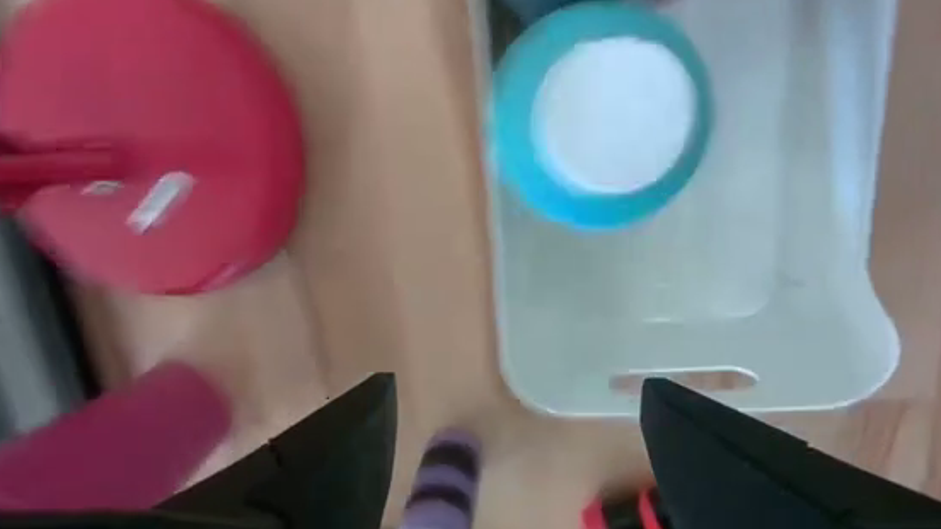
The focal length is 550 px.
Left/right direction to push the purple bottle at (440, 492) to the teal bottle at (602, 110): right.
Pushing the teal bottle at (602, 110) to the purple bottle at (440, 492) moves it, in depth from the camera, farther
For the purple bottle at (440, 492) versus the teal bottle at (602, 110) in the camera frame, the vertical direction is down.
